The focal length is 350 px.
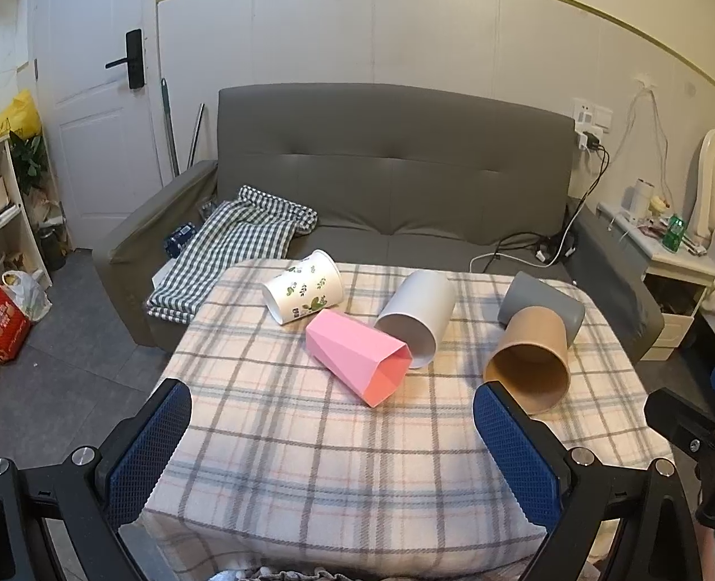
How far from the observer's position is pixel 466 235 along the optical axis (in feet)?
3.41

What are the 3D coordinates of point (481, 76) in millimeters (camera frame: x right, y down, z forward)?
(408, -673, 894)

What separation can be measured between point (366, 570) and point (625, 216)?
1.31 meters

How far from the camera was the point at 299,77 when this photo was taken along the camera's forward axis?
0.97 metres

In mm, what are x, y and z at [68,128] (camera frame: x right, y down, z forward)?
(-1382, -789, 1091)

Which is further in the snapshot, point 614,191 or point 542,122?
point 614,191

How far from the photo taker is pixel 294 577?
0.22 m

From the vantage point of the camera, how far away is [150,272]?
81.1cm

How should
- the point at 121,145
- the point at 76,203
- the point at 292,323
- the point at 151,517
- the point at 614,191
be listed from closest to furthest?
the point at 151,517 < the point at 292,323 < the point at 614,191 < the point at 121,145 < the point at 76,203

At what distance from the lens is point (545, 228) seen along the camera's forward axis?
0.99 metres

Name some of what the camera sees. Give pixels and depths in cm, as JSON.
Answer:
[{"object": "plaid tablecloth", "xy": [322, 462], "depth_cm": 26.8}]

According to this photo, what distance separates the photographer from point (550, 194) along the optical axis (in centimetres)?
94.7

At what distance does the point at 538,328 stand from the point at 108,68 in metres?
1.66

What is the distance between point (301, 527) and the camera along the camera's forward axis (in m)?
0.22

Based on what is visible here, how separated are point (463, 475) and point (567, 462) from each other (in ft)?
0.75

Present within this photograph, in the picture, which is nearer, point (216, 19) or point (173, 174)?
point (216, 19)

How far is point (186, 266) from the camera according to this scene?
0.79 meters

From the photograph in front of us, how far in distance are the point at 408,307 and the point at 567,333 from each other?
0.20 metres
